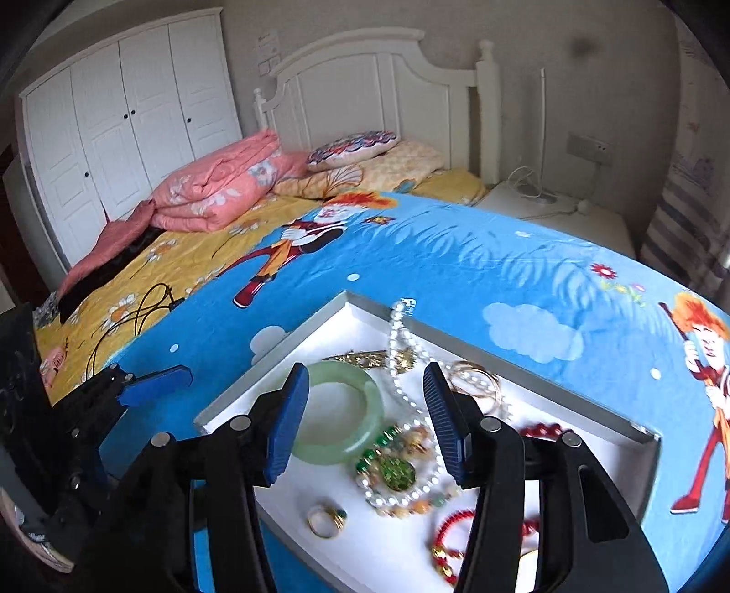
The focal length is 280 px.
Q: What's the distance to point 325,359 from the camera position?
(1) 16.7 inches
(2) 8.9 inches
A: (2)
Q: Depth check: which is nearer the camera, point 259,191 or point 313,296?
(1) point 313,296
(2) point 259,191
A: (1)
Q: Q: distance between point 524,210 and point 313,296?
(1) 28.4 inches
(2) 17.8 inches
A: (1)
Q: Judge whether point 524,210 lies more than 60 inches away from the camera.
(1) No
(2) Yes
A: (1)
